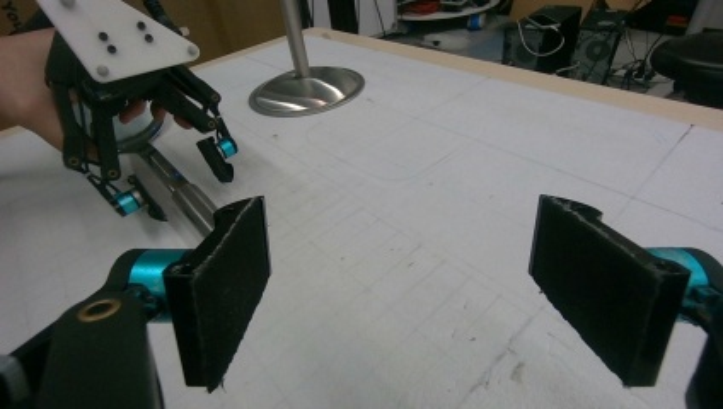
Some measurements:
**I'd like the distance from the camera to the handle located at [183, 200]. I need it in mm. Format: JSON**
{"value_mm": 291}

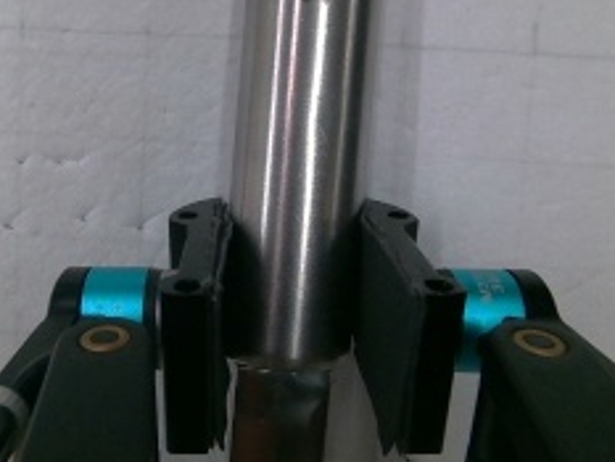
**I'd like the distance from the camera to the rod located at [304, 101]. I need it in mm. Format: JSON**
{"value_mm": 85}

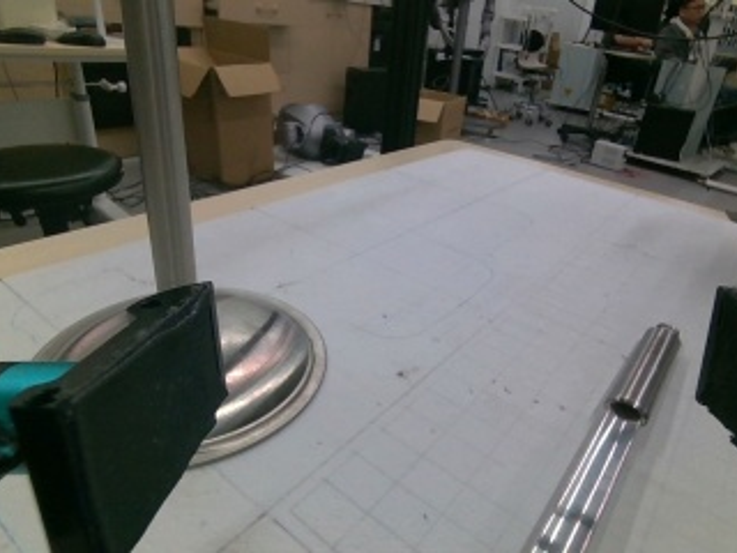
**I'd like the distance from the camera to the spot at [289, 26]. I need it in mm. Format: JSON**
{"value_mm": 2856}

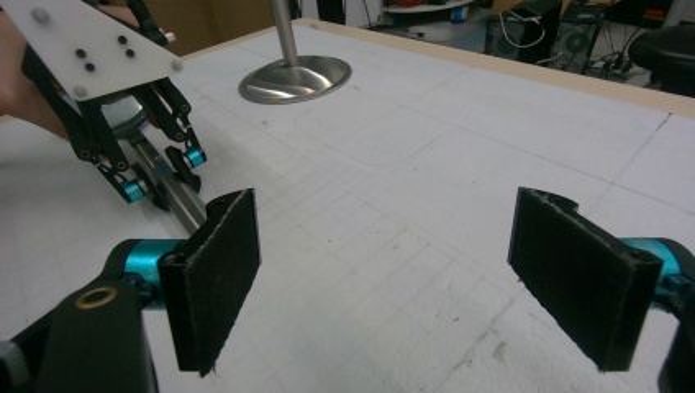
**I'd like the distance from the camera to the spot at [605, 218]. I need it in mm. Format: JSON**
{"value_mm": 222}

